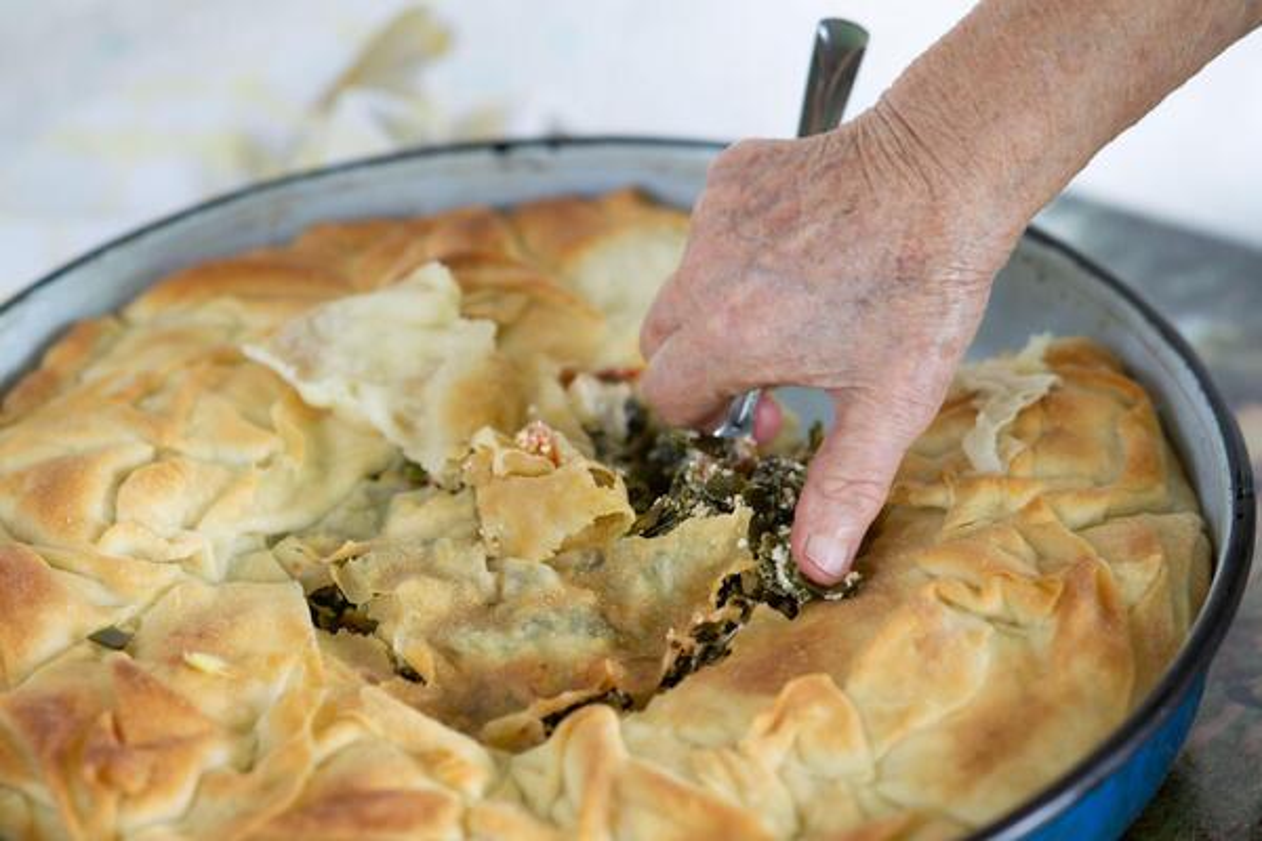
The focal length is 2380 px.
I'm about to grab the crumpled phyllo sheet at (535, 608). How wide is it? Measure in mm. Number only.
122
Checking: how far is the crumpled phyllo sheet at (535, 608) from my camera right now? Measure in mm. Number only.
744
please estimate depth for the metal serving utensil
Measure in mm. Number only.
826
